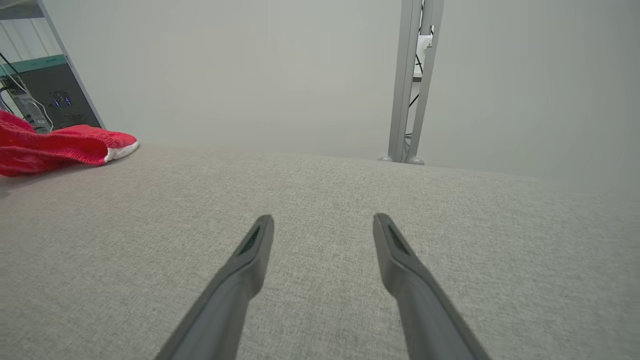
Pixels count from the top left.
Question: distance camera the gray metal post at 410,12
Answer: Roughly 44.6 centimetres.

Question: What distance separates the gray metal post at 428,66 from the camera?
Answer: Roughly 48.8 centimetres.

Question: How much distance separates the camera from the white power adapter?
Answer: Roughly 46.8 centimetres.

